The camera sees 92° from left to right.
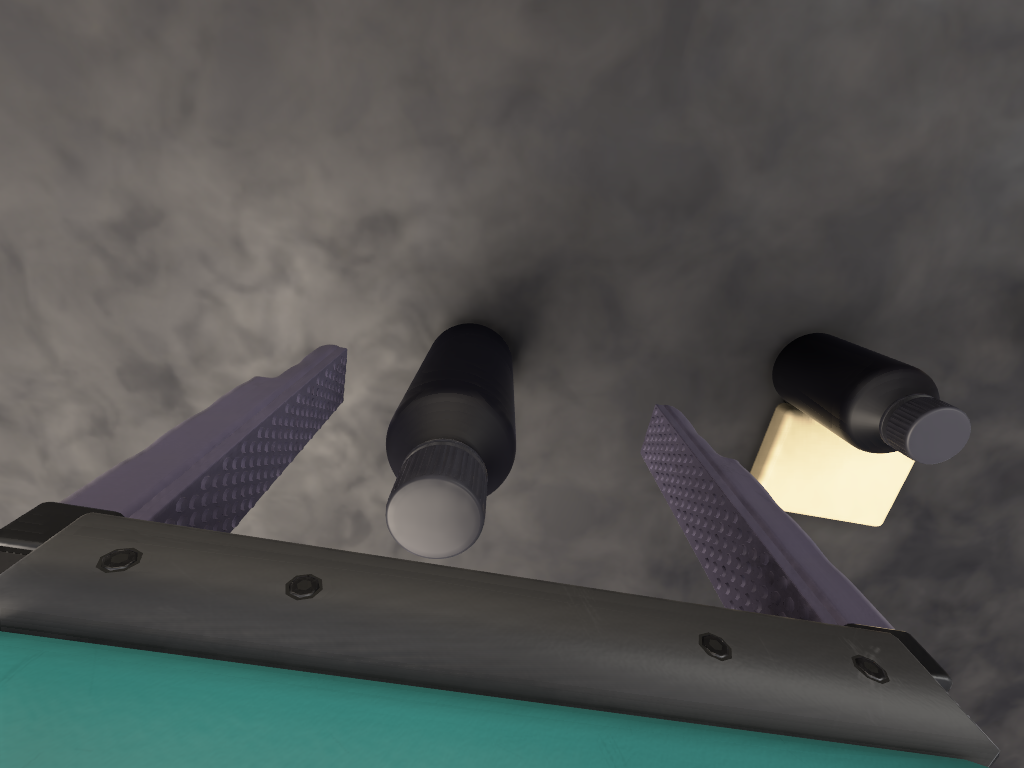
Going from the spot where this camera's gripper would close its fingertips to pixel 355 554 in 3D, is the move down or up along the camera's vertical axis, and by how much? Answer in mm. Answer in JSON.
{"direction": "down", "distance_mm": 18}

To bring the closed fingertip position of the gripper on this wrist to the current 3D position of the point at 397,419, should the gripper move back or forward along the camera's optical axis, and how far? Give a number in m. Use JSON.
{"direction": "back", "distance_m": 0.049}

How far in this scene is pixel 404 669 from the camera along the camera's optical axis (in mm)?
58

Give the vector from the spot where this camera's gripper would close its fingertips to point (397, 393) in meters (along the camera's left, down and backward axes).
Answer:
(0.056, -0.003, -0.057)

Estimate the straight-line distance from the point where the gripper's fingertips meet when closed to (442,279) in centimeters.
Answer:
7.6

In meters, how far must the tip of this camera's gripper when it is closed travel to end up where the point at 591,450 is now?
0.090

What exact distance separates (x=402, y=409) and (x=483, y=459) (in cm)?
3.1

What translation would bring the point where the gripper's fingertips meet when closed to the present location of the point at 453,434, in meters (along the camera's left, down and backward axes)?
(0.013, 0.008, 0.057)

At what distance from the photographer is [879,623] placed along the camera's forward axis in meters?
0.100

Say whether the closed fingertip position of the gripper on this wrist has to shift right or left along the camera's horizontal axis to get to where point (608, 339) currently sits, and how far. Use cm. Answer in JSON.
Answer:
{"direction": "right", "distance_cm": 5.5}

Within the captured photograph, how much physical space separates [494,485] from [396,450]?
0.034 metres

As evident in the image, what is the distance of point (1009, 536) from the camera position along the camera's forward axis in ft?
0.985

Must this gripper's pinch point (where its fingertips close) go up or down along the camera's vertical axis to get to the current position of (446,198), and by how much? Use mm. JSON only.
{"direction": "up", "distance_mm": 95}

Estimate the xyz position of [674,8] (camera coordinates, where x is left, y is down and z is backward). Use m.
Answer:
(-0.069, -0.159, -0.209)

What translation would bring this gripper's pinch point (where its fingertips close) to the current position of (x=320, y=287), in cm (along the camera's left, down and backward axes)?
(9.0, -5.6, -3.8)

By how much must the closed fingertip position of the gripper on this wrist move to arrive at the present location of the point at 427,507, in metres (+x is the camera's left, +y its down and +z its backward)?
(0.016, 0.024, 0.082)

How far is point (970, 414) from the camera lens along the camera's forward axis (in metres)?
0.273

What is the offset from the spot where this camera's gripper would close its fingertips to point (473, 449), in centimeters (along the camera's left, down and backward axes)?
(0.7, 1.2, 5.7)

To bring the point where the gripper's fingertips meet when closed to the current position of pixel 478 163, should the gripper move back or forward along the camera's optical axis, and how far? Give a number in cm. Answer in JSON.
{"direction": "forward", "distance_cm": 2.0}

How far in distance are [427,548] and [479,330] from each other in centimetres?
12.8
